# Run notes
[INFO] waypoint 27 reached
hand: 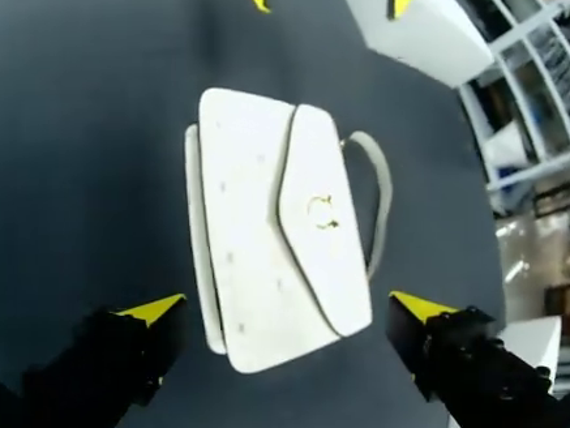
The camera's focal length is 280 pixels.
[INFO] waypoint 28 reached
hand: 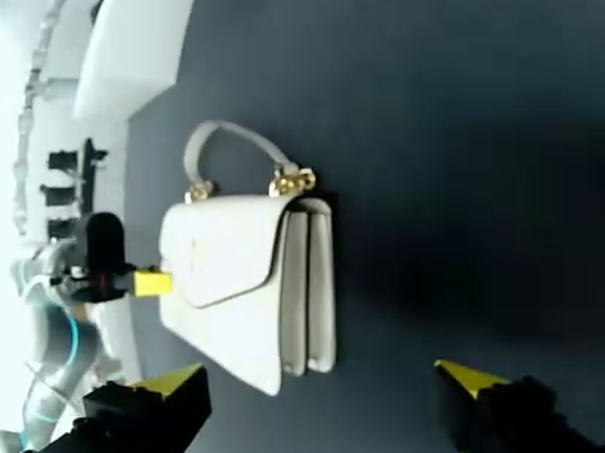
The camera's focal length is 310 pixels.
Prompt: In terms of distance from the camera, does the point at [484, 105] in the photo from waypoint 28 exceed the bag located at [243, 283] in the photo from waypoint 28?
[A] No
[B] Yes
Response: A

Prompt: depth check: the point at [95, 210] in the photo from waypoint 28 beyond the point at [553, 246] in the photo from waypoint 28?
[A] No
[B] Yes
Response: B

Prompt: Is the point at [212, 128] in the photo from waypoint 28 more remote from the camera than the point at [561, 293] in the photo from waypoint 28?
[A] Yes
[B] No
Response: A

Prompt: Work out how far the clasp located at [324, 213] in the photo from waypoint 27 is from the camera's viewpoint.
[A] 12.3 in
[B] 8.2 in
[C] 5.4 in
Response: B

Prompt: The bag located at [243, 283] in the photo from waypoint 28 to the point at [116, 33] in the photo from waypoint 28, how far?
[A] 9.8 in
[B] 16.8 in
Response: B

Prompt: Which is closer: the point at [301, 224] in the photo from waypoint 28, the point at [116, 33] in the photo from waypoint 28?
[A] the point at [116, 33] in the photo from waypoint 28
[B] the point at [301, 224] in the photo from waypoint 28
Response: B

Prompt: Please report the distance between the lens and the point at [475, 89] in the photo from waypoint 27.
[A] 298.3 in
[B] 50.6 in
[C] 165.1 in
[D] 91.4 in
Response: D

